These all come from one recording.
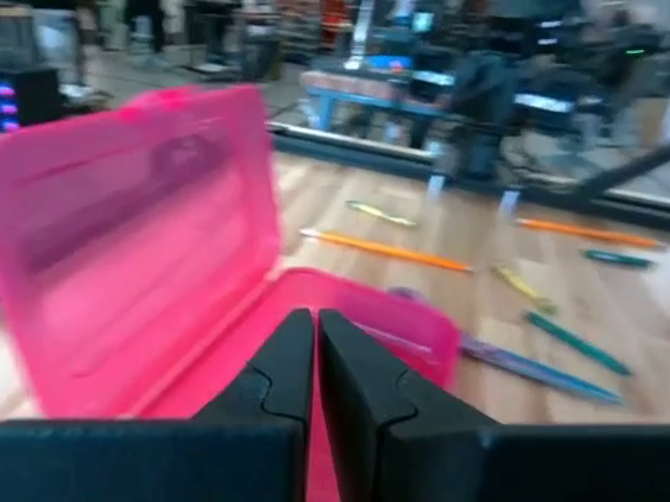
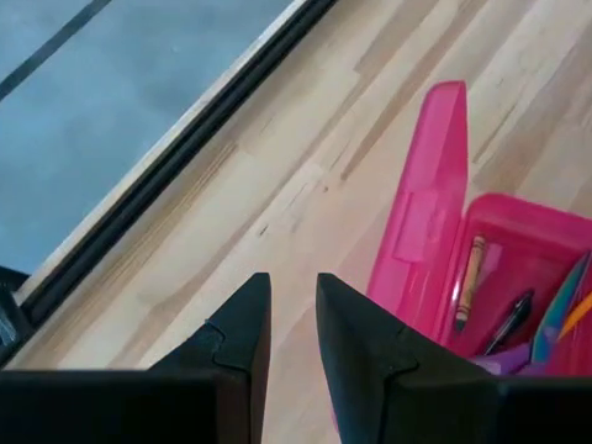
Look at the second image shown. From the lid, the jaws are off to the left as seen in the photo.
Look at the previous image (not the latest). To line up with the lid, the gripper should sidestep left.
